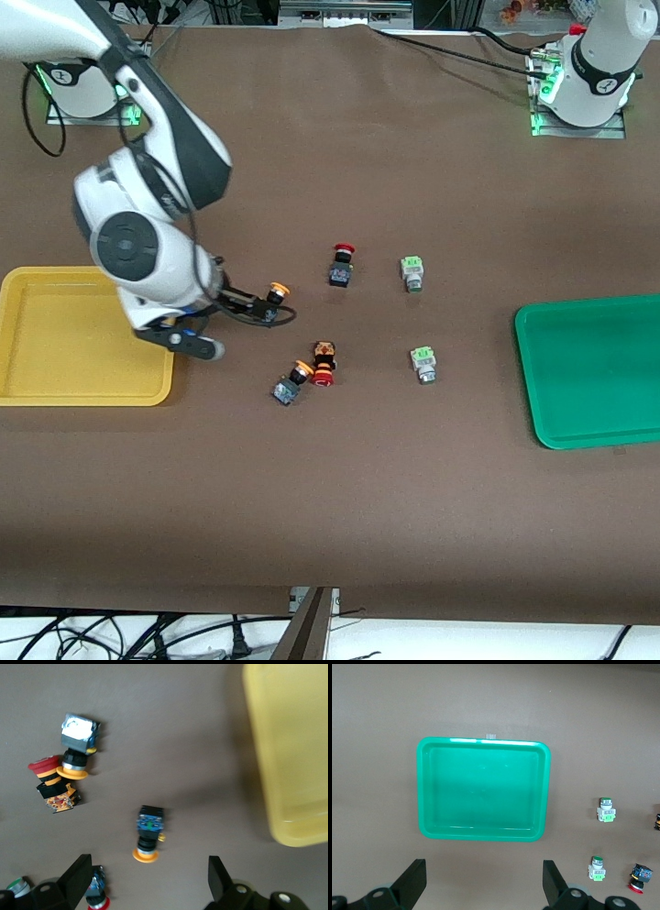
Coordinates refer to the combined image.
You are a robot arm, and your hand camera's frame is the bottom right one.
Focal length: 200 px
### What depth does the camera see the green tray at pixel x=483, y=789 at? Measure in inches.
about 21.1 inches

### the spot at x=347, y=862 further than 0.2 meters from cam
yes

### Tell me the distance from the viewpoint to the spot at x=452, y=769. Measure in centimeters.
about 52.4 centimeters

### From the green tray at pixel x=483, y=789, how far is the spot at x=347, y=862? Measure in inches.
about 17.7 inches

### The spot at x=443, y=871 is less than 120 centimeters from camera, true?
yes

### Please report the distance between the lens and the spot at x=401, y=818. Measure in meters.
about 0.546 meters

